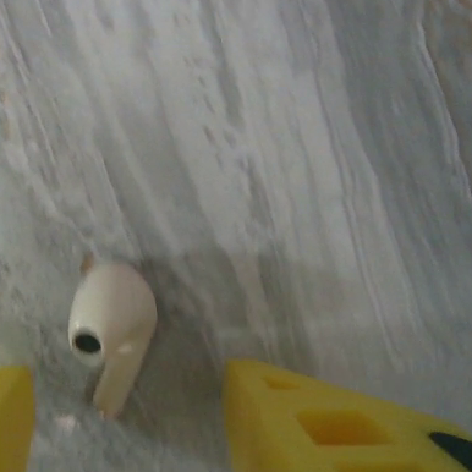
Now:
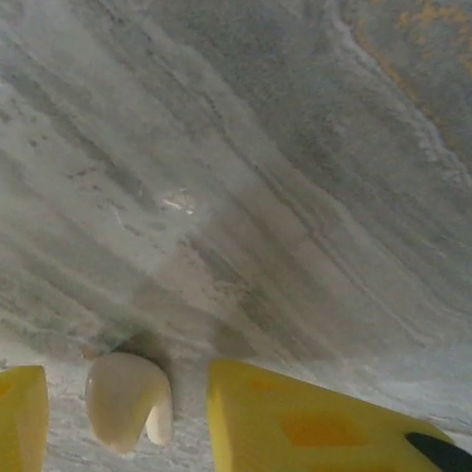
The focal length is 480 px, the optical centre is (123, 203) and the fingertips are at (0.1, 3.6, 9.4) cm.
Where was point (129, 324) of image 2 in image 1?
[148, 242]
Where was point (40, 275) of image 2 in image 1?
[101, 150]
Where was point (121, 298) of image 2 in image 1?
[158, 207]
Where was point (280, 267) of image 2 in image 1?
[307, 224]
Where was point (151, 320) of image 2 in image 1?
[172, 246]
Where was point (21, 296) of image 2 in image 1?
[67, 166]
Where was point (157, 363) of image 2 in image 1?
[154, 293]
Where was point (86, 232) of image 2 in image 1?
[168, 120]
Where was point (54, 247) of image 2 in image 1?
[132, 125]
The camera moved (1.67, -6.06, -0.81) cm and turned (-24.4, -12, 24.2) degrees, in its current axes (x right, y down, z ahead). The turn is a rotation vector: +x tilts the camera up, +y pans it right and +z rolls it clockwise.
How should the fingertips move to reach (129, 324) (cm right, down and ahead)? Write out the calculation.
In image 1: (148, 242)
Lens distortion: small
With the camera's turn undone = (148, 242) rotated by (24.4, 12, -24.2) degrees = (224, -5)
Parallax in y = -5 - 324 = -329 px
Pixels from centre = -5 - 203 = -208 px
Depth = (focal length * move down - pixels from centre * move ahead) / parallax = (480 * (-6.06) - (-208) * (-0.81)) / (-329) = (-2908.8 - 168.48) / (-329) = -3077.28 / (-329) = 9.4 cm
Right of the camera = (x - centre x) * depth / focal length = (129 - 123) * 9.4 / 480 = 0.1 cm
Down from the camera = (y - centre y) * depth / focal length = (324 - 203) * 9.4 / 480 = 2.4 cm
From the fingertips = (right, down, depth) - fingertips = (0.1, 2.4, 9.4) - (0.1, 3.6, 9.4) = (0.0, -1.2, 0.0) cm
Would the fingertips close on that exact spot? maybe
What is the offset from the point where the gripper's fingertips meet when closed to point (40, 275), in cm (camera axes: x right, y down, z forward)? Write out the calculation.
In image 1: (101, 150)
Lens distortion: small
With the camera's turn undone = (101, 150) rotated by (24.4, 12, -24.2) degrees = (134, -83)
Parallax in y = -83 - 275 = -358 px
Pixels from centre = -83 - 203 = -286 px
Depth = (focal length * move down - pixels from centre * move ahead) / parallax = (480 * (-6.06) - (-286) * (-0.81)) / (-358) = (-2908.8 - 231.66) / (-358) = -3140.46 / (-358) = 8.8 cm
Right of the camera = (x - centre x) * depth / focal length = (40 - 123) * 8.8 / 480 = -1.5 cm
Down from the camera = (y - centre y) * depth / focal length = (275 - 203) * 8.8 / 480 = 1.3 cm
From the fingertips = (right, down, depth) - fingertips = (-1.5, 1.3, 8.8) - (0.1, 3.6, 9.4) = (-1.6, -2.3, -0.6) cm
Would the fingertips close on that exact spot? no
